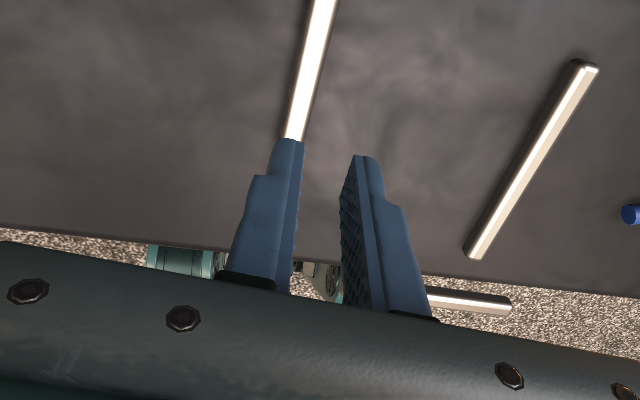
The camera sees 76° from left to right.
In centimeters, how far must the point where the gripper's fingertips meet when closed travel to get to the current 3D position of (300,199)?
14.7

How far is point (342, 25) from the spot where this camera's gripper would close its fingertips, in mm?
120

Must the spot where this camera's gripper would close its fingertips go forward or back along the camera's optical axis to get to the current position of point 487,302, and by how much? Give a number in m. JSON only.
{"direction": "forward", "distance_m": 0.204}

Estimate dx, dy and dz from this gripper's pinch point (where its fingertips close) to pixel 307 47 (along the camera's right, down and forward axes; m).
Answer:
(-0.008, -0.073, 0.072)

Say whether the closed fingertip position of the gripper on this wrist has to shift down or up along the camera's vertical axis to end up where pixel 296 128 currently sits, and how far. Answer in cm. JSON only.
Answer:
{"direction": "up", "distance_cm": 3.3}

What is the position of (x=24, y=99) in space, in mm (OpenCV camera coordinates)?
(-176, -60, 244)

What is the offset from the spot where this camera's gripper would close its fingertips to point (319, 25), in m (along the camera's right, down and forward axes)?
(-0.001, -0.082, 0.065)

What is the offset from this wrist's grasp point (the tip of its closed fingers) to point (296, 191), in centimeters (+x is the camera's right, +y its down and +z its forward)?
(-0.8, 0.8, -3.5)

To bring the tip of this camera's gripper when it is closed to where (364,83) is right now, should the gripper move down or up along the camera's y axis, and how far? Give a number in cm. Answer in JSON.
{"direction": "up", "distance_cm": 6.1}

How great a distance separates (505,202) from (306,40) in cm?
18.0

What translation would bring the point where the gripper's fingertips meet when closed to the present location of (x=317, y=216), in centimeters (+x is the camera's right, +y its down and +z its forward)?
(-0.3, 2.3, 15.6)

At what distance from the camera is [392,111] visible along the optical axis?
0.265 meters

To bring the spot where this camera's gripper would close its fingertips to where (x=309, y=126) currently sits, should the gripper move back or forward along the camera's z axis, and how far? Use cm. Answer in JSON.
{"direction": "forward", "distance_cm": 11.4}

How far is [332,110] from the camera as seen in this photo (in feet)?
0.858

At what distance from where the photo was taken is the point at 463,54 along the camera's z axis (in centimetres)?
24.7

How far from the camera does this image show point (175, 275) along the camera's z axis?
0.210 feet

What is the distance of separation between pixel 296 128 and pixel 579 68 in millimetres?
172

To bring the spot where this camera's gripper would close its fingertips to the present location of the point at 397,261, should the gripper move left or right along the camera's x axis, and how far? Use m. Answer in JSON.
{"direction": "right", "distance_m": 0.018}

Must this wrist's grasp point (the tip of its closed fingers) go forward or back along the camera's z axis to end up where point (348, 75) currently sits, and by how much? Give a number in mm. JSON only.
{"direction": "forward", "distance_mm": 97}
